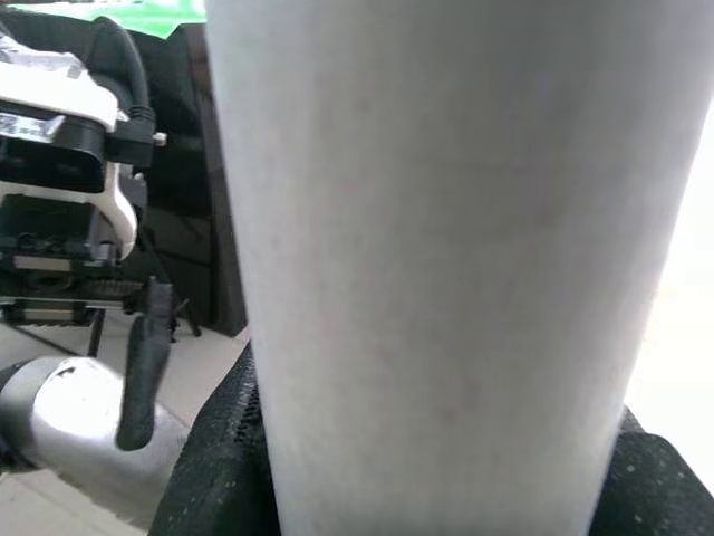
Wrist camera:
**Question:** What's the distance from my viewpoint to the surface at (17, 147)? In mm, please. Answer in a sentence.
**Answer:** Along the camera's viewing axis, the surface at (17, 147) is 141 millimeters out.

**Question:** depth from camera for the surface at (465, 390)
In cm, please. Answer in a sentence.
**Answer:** Seen from the camera, the surface at (465, 390) lies at a depth of 5.2 centimeters.

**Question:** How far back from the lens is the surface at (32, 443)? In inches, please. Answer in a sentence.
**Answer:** The distance from the camera to the surface at (32, 443) is 11.7 inches.

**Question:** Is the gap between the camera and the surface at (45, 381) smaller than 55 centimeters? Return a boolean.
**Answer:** true

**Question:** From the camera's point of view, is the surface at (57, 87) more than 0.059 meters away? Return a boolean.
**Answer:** true

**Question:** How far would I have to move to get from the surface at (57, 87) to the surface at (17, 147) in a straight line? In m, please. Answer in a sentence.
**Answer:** The estimated distance from the surface at (17, 147) to the surface at (57, 87) is 0.024 meters.

